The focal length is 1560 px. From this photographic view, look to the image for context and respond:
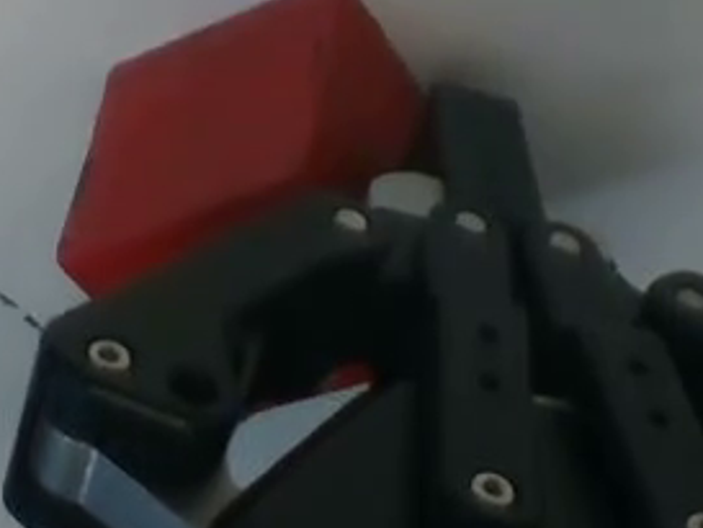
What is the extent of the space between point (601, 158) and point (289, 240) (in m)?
0.120

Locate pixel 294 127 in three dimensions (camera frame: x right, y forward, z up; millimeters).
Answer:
(-9, 260, 22)

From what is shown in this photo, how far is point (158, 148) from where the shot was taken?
0.282 meters

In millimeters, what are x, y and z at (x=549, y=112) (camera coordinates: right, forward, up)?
(35, 286, 27)

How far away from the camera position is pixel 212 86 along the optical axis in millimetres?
281

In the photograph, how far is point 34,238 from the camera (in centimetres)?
32.8

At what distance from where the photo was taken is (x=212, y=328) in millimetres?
167

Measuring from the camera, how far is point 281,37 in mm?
273

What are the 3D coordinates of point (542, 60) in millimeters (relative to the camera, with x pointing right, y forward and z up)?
(33, 277, 35)

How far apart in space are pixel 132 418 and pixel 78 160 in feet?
0.535

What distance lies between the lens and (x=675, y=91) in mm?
280

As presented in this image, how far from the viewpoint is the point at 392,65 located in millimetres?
278

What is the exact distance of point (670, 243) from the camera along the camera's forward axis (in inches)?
12.18

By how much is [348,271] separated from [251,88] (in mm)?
95

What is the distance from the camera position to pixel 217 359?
163 mm
